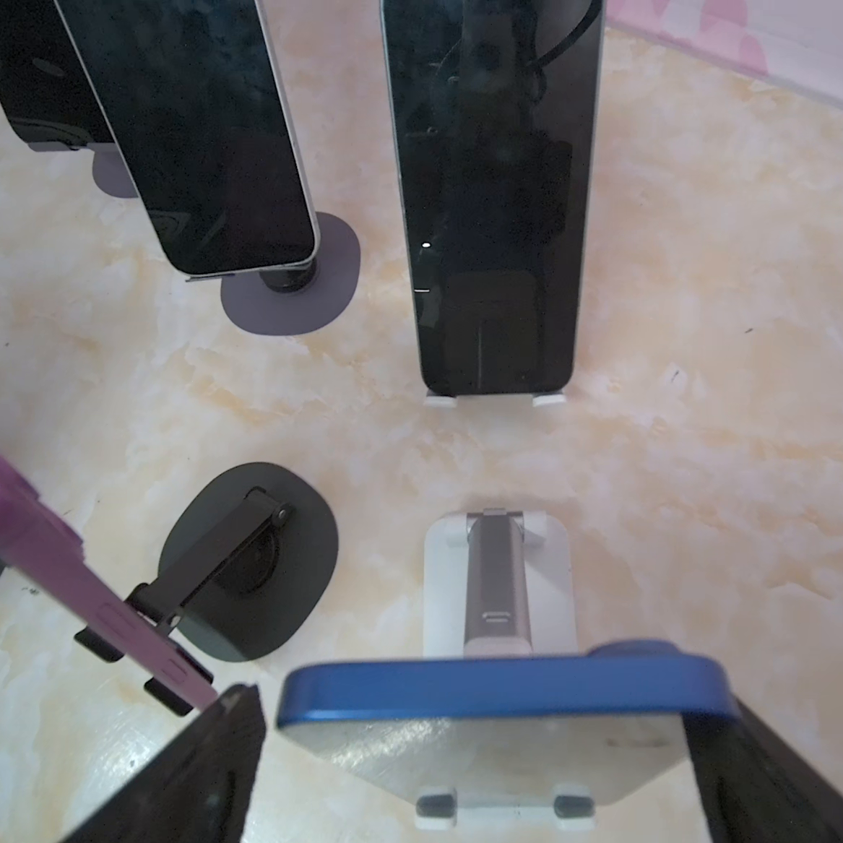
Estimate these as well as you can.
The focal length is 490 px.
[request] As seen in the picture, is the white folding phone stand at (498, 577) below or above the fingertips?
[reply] The white folding phone stand at (498, 577) appears above the fingertips in the picture.
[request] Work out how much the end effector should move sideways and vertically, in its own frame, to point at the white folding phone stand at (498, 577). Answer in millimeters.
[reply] Move the gripper 9 mm right and 34 mm down.
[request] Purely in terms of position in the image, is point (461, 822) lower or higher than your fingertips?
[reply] Point (461, 822) is lower in the image.
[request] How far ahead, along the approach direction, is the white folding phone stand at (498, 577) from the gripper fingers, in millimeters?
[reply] Close to 73 mm.
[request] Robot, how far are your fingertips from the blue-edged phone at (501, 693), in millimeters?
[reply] My estimate: 30 mm.
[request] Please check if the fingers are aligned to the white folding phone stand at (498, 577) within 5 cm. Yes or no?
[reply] yes
